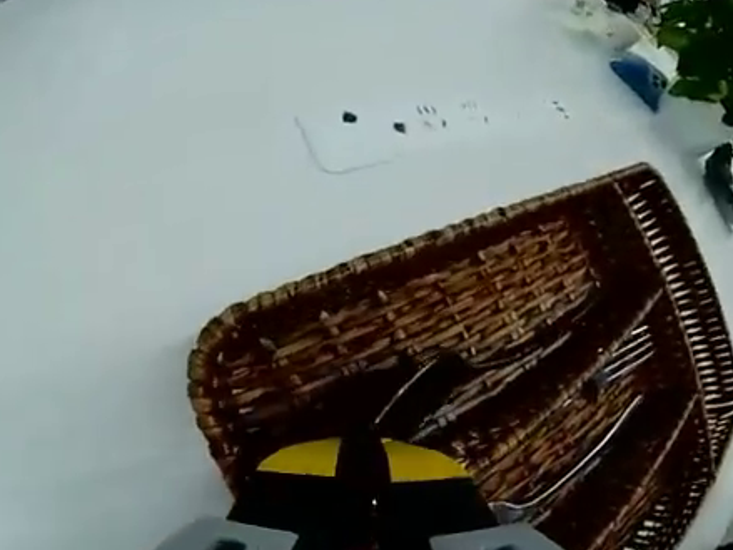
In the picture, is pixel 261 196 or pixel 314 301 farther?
pixel 261 196

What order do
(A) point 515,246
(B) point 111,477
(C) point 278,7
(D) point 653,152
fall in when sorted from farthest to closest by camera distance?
1. (D) point 653,152
2. (C) point 278,7
3. (A) point 515,246
4. (B) point 111,477

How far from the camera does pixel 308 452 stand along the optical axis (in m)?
0.090

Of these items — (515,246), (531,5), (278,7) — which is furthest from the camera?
(531,5)

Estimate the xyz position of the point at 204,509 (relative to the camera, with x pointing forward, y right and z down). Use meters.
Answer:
(0.117, -0.070, 0.102)

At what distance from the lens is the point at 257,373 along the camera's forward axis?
138 millimetres

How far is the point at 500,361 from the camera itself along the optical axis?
16.6cm

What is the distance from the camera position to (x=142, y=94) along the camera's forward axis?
0.587 ft

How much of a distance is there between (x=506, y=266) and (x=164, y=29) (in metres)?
0.319

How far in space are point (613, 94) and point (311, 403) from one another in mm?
535

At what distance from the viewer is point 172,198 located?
16.2cm

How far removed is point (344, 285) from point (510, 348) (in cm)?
10.0

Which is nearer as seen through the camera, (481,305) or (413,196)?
(481,305)

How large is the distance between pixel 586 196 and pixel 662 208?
0.116m

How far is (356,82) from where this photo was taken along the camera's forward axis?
0.222 m

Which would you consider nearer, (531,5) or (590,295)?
(590,295)

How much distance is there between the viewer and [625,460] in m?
0.145

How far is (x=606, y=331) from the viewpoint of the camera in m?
0.157

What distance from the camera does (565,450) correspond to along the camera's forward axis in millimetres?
156

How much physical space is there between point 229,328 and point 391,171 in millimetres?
136

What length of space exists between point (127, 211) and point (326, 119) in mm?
129

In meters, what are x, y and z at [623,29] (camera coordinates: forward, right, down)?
(0.397, 0.476, -0.448)

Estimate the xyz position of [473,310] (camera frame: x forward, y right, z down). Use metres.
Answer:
(0.172, 0.054, 0.018)
